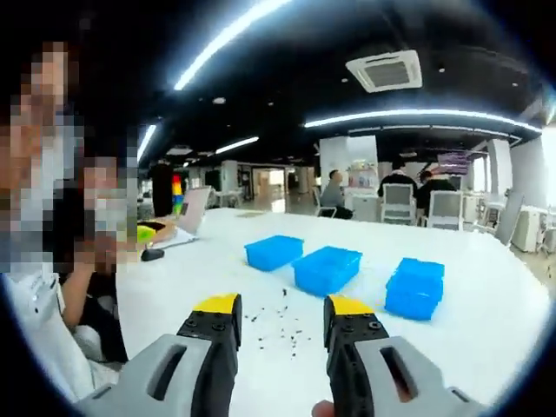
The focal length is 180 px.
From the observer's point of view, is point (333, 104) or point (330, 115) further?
point (330, 115)

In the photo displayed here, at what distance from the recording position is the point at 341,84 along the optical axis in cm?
234.6

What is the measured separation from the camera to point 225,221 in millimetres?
1162

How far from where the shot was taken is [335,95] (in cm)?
274.7

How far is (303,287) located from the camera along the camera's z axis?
1.313 feet

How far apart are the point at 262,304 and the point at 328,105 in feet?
12.319

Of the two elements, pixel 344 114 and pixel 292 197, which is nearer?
pixel 344 114

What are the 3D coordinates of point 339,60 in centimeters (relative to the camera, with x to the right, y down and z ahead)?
(75.6, -197.9, 174.1)

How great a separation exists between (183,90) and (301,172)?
3.480 m

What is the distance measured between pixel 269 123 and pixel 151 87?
2897 mm

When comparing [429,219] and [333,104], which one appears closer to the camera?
[429,219]

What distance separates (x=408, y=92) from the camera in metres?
2.108

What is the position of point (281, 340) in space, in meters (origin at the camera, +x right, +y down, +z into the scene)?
(-0.002, 0.208, 0.239)

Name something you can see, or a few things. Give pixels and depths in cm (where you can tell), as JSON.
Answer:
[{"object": "laptop", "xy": [193, 213], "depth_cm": 85.7}, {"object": "bins", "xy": [327, 268]}, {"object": "resistor scatter", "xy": [293, 338], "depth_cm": 24.3}]

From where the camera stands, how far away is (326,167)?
15.688 feet

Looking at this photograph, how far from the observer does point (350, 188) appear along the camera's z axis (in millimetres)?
3934

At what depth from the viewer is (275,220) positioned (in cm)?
118.9

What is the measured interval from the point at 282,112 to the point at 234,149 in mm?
1988
